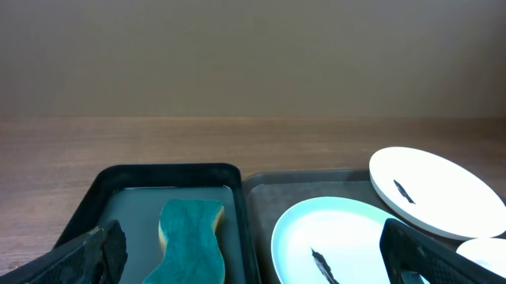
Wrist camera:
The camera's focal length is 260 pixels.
Prompt: How far ahead, along the approach direction, is the sponge at column 192, row 265 from the gripper fingers in cm?
Response: 9.2 centimetres

Prompt: alignment move for the sponge at column 192, row 265 in cm?
Response: 5.6 centimetres to the left; 13.5 centimetres down

Prompt: If I wanted my jaws lined up with the tray at column 130, row 192, how far would I slide sideways in cm?
Response: 17.0 centimetres to the left

Prompt: How far forward of the tool tip is the tray at column 130, row 192, along the tool axis in cm?
Response: 21.7 centimetres

